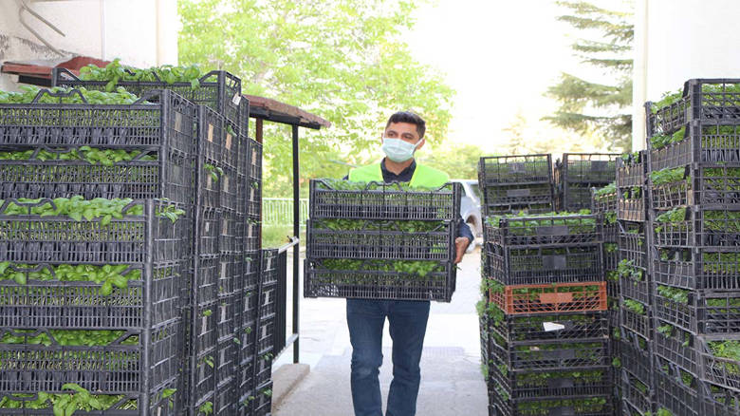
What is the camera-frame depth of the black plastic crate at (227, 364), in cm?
565.6
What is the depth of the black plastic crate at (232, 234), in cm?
570.3
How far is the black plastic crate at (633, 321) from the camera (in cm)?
566.8
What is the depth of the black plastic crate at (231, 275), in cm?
570.7
